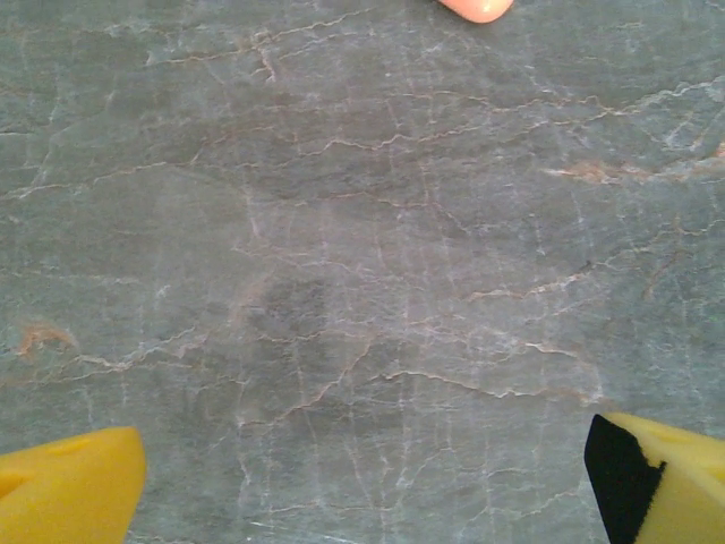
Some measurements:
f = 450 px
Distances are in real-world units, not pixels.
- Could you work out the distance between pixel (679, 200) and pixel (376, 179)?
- 14.7 centimetres
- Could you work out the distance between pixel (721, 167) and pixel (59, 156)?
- 29.6 centimetres
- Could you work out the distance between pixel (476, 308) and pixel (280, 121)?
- 11.4 centimetres
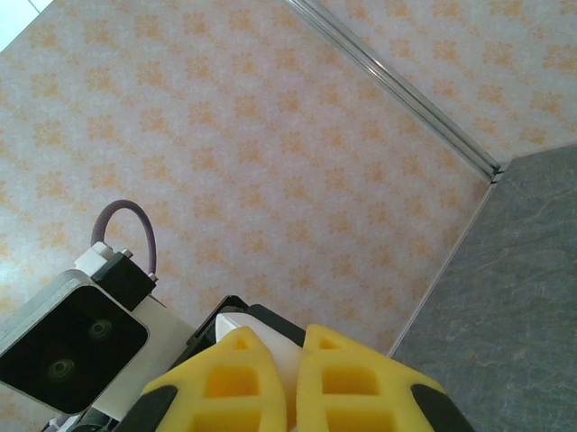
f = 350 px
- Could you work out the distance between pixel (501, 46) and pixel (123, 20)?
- 70.2 centimetres
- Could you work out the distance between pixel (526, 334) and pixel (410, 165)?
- 44.0 centimetres
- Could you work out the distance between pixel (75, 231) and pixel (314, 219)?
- 46.6 centimetres
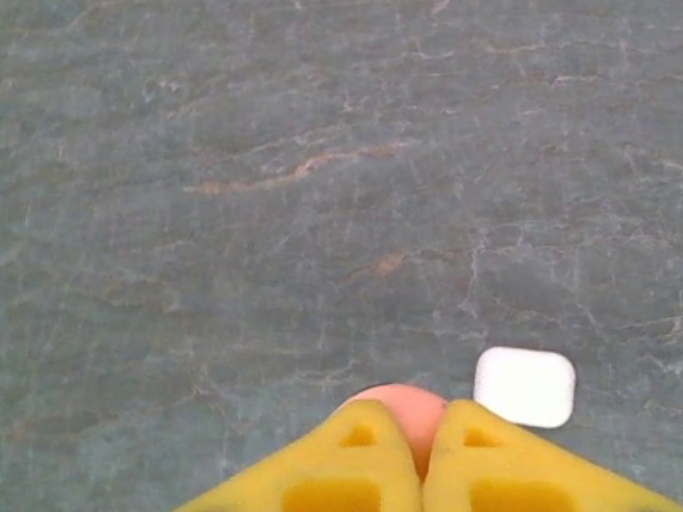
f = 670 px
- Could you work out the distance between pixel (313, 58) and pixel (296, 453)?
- 54.4 centimetres
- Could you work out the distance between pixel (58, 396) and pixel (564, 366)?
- 34.0 centimetres
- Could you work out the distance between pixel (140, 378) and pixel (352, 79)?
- 28.5 centimetres
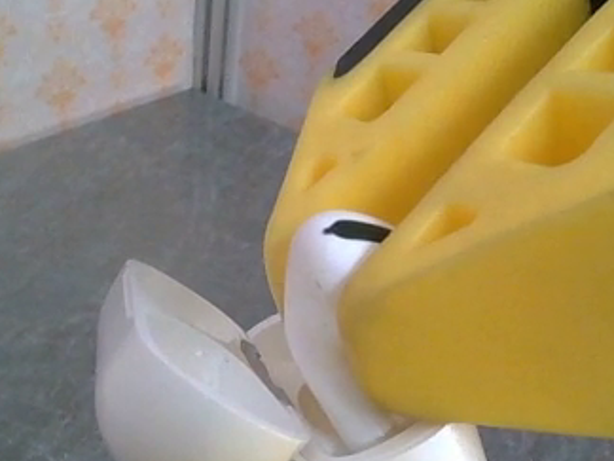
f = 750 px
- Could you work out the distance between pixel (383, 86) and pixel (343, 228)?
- 3.1 centimetres
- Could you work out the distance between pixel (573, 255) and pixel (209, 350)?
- 3.9 centimetres
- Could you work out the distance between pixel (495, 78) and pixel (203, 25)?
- 83.3 centimetres
